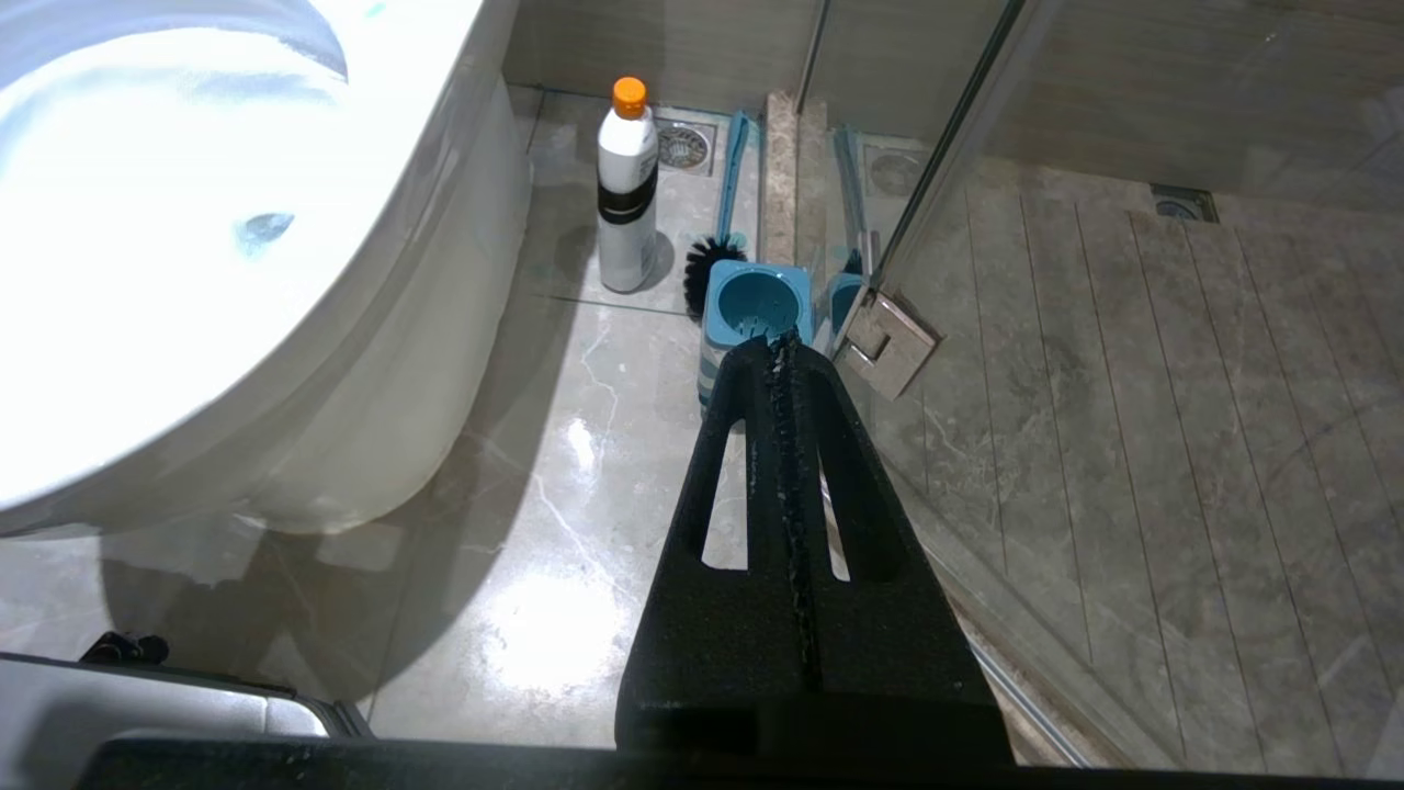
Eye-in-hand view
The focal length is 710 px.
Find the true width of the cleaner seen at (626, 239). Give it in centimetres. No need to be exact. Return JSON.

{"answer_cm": 6}

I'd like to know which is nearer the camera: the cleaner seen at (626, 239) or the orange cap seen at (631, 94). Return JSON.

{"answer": "orange cap"}

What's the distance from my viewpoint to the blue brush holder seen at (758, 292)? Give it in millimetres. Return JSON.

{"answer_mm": 722}

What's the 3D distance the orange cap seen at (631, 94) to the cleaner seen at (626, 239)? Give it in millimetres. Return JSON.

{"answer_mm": 169}

